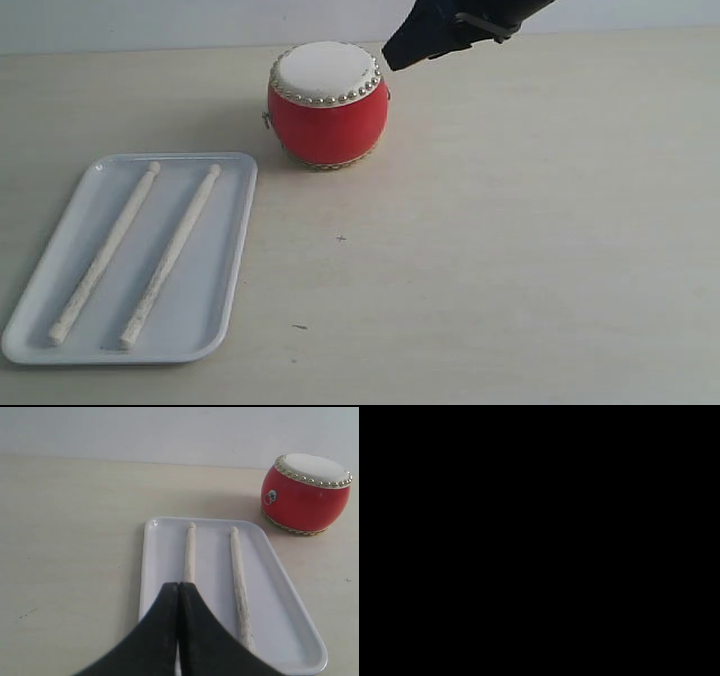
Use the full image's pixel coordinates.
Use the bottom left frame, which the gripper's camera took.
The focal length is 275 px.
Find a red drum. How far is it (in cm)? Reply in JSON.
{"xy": [306, 492], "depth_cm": 42.7}
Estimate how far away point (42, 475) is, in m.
0.56
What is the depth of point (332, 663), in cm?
28.8
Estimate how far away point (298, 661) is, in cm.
28.7
